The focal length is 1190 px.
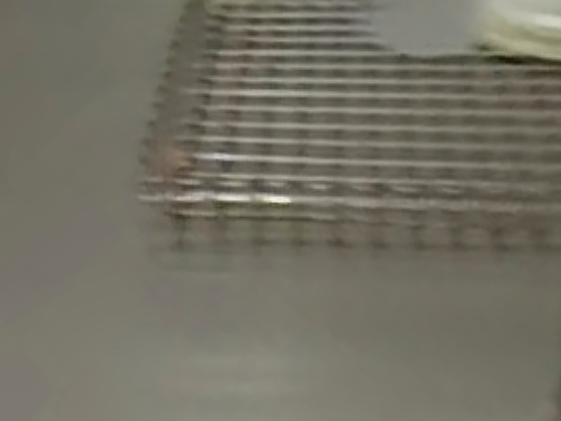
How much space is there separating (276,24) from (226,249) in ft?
1.089

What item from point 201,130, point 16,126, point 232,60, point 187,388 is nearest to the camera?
point 187,388

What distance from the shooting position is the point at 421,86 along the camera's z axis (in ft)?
3.107

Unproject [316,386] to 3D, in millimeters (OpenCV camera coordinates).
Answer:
(19, 96, 656)

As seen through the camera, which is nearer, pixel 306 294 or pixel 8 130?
pixel 306 294

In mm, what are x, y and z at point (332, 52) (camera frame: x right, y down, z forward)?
(43, -132, 998)

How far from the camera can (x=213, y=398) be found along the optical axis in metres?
0.668

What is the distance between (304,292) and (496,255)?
129mm

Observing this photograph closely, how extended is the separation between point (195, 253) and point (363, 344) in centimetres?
15.6

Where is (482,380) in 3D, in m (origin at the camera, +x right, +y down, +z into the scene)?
(0.104, 0.087, 0.623)

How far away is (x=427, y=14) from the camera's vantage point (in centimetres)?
102.2

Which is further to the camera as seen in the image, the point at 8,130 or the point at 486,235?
the point at 8,130

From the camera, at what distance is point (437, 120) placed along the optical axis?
900mm

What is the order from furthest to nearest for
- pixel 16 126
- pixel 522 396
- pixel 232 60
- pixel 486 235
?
pixel 16 126 → pixel 232 60 → pixel 486 235 → pixel 522 396

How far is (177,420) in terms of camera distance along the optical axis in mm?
666

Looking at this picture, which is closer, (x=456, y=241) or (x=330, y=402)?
(x=330, y=402)

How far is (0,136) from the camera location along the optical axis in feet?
4.216

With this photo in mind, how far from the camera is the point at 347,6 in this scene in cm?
106.4

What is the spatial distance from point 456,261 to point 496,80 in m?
0.237

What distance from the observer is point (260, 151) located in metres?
0.853

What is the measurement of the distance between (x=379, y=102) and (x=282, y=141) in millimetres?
104

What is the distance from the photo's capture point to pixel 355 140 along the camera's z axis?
2.855 feet

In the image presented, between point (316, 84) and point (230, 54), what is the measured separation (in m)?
0.081
